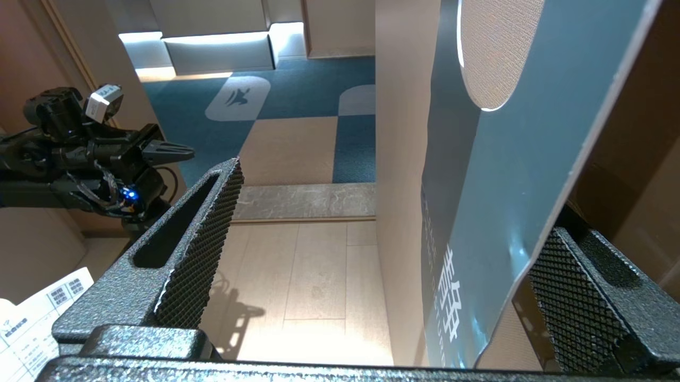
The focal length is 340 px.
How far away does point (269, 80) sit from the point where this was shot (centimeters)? Close to 270.7 centimeters.
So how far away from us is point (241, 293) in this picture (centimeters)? I'd estimate 118.6 centimeters.
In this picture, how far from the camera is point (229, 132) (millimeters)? Depth: 2073 millimeters.
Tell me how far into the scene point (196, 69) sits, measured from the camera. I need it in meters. That's 2.900 meters.
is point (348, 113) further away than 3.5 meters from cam no
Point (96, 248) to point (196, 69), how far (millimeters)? Straight line: 1988 millimeters.
